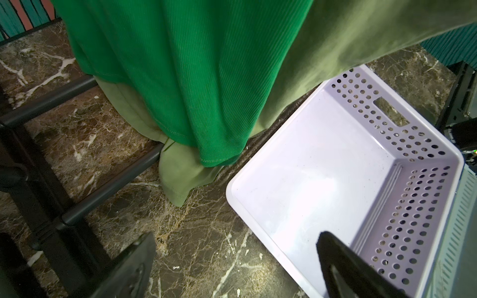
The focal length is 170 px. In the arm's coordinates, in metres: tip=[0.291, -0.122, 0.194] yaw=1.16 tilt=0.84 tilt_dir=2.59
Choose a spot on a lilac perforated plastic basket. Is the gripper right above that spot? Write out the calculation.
Lilac perforated plastic basket: pixel (355, 172)
Where the gripper would land: (217, 221)
Offset right in the image: about 0.272 m
Offset up in the image: about 0.080 m
Image right, in the arm's axes = (cos(yaw), sin(yaw)) = (cos(1.16), sin(1.16)) = (0.399, 0.917)
Image up, in the arm's axes = (-sin(yaw), cos(yaw)) = (-0.917, 0.399)
Move = offset right * image right + offset up * image up = 0.272 * (0.399, 0.917) + 0.080 * (-0.917, 0.399) = (0.035, 0.281) m
Goal = tip + move = (0.291, -0.122) + (0.035, 0.281) = (0.326, 0.159) m
Length of the move = sqrt(0.035^2 + 0.281^2) = 0.283 m
Lined up (within 0.02 m)? 0.283 >= 0.02, so no
